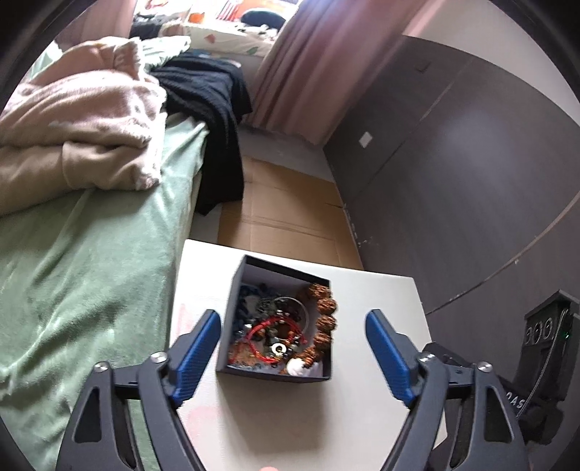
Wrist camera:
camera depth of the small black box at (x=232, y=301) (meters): 0.206
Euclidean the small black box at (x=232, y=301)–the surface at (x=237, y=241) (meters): 0.664
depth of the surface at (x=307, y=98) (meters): 1.199
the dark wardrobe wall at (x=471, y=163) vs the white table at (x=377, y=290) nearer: white table
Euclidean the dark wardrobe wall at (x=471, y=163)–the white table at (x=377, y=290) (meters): 0.669
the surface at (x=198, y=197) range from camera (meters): 0.713
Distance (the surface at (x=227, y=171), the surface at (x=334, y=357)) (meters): 0.676
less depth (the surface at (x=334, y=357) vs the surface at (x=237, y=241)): surface at (x=334, y=357)
